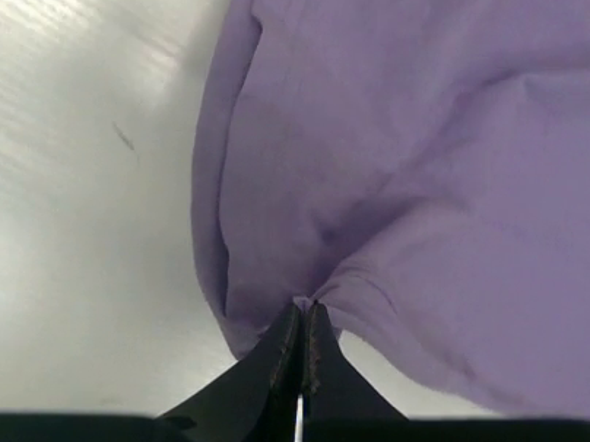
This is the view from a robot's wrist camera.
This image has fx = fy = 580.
camera range to point [57, 279]:
25 cm
nearer item, point [297, 10] vs point [551, 212]:
Point [297, 10]
point [519, 45] z distance from camera:
28 cm
point [38, 159] camera distance:
24 cm
